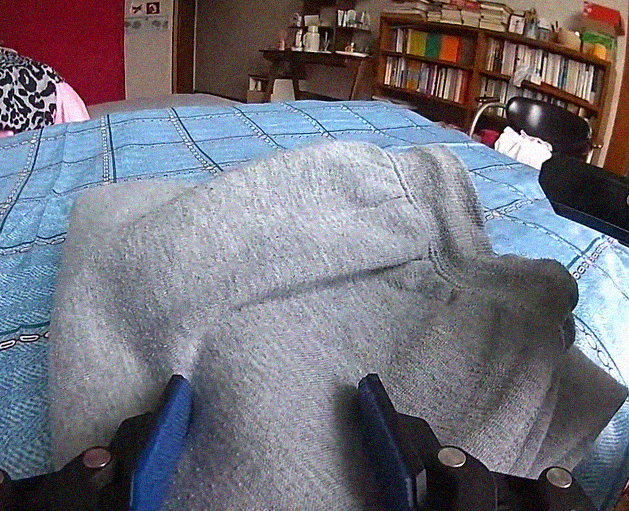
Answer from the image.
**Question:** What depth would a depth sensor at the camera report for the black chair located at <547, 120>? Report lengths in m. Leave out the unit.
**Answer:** 1.45

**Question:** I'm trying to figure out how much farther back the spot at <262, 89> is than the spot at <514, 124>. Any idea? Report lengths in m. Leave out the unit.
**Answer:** 2.07

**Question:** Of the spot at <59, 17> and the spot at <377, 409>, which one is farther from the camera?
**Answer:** spot at <59, 17>

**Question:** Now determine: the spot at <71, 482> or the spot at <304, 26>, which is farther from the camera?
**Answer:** spot at <304, 26>

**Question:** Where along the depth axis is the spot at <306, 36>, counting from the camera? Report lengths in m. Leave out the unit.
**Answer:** 2.90

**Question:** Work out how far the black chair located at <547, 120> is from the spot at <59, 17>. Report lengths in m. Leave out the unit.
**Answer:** 3.60

